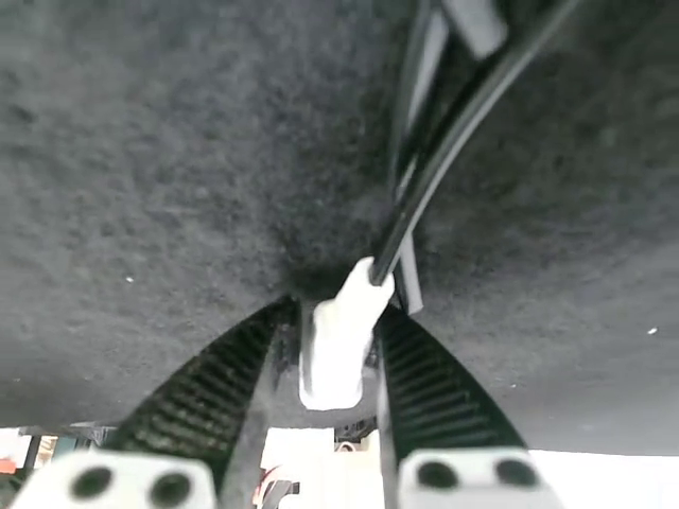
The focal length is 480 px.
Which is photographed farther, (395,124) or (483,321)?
(483,321)

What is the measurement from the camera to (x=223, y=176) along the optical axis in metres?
0.08

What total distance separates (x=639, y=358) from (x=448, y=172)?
12.0cm

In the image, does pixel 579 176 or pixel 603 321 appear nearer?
pixel 579 176

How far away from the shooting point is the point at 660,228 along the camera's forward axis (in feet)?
0.32

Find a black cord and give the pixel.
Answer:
(446,137)

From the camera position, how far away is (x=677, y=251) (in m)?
0.10

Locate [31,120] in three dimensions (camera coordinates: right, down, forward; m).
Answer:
(-0.046, -0.019, 0.073)

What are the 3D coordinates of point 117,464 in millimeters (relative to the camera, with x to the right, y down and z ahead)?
(-34, 34, 76)

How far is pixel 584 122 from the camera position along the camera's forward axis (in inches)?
2.91

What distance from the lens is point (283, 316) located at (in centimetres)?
11.6

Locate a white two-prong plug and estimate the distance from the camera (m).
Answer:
(336, 356), 0.115 m

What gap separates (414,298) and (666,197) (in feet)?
0.18

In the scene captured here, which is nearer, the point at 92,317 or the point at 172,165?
the point at 172,165

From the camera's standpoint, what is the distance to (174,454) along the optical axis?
80 mm

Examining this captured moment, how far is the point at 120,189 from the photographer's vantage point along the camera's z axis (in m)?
0.09

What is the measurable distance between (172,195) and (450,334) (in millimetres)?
92

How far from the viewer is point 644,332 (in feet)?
0.46
